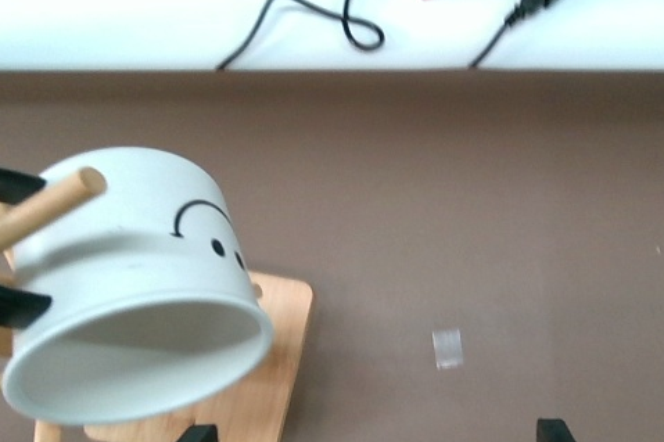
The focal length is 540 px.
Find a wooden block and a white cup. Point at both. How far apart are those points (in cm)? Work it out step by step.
Wooden block: pixel (248, 412), depth ≈ 44.4 cm
White cup: pixel (153, 324), depth ≈ 25.3 cm
Offset across the image ≈ 10.7 cm
Depth offset = 44.4 − 25.3 = 19.1 cm
Distance = √(offset across the image² + depth offset²) = √(10.7² + 19.1²) = 21.9 cm
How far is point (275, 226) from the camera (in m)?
0.500
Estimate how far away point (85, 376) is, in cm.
23.0
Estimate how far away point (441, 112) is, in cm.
53.7
